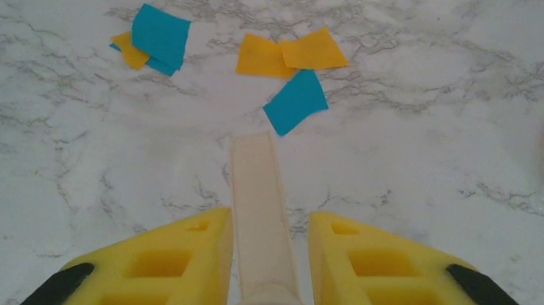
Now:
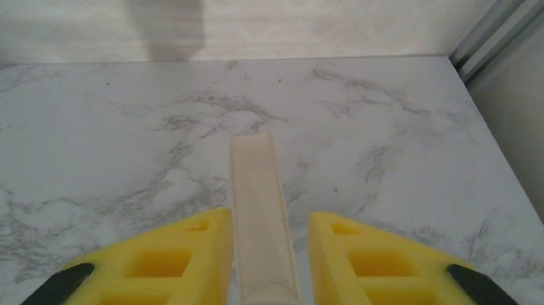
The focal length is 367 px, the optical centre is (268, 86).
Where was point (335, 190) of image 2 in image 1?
[437, 18]
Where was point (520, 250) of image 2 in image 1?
out of view
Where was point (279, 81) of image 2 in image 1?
out of view
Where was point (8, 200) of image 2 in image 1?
out of view
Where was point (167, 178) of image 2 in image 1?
out of view
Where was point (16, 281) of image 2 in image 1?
[240, 25]
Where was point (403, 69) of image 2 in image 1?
out of view
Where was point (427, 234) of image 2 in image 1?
[503, 54]
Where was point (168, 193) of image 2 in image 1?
[324, 0]
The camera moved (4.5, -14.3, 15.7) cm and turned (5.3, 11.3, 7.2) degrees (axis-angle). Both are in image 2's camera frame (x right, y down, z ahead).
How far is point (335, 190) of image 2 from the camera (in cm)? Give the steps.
Same point in image 1: (437, 18)
Lens distortion: small
Without the rotation = (437, 18) rotated by (-5.3, -11.3, -7.2) degrees = (347, 41)
Disparity in y = 41 - 190 = -149 px
Pixels from centre = 41 - 86 = -45 px
Depth = (focal length * move down - pixels from centre * move ahead) / disparity = (367 * (-14.3) - (-45) * 15.7) / (-149) = (-5248.1 - (-706.5)) / (-149) = -4541.6 / (-149) = 30.5 cm
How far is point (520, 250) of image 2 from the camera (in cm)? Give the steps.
Same point in image 1: out of view, so can't triangulate
Depth ~ 29.9 cm
